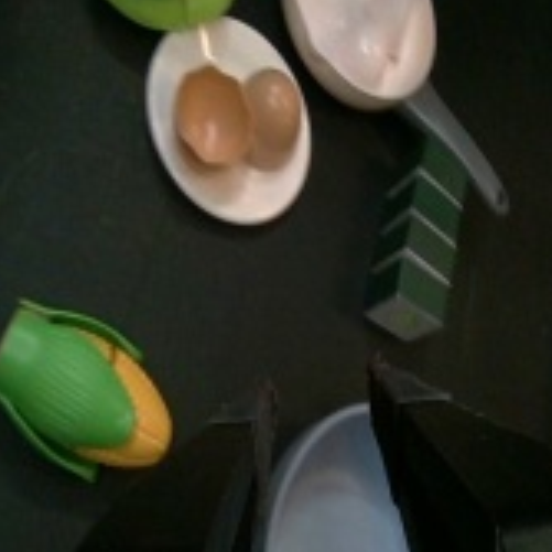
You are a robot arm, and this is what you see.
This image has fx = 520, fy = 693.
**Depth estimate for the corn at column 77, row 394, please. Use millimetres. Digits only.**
220

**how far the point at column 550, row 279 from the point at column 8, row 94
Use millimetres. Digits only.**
369

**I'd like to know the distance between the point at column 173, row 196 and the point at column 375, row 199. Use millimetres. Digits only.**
129

